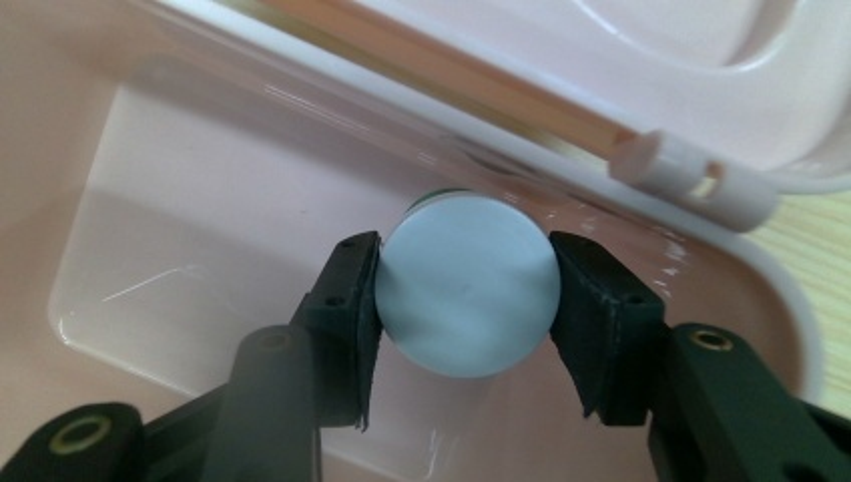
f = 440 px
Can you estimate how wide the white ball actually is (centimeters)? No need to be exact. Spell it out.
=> four centimetres
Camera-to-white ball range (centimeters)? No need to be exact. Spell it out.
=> nine centimetres
